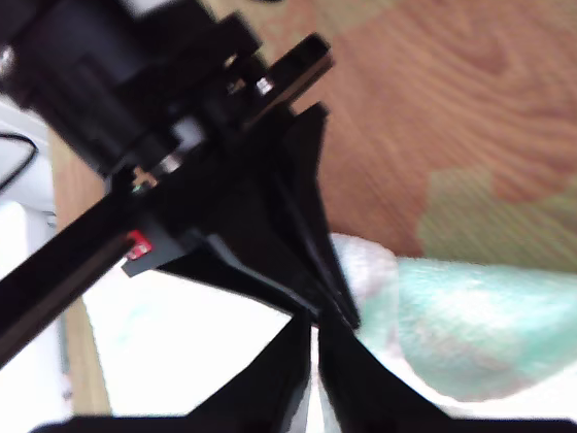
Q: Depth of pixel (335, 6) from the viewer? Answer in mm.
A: 257 millimetres
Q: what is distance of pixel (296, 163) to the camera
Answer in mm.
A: 153 millimetres
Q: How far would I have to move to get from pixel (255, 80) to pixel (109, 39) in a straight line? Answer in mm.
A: 45 millimetres
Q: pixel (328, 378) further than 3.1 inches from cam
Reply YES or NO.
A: YES
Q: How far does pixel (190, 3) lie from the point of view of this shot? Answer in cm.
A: 14.4 centimetres
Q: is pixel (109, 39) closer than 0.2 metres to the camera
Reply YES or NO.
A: YES
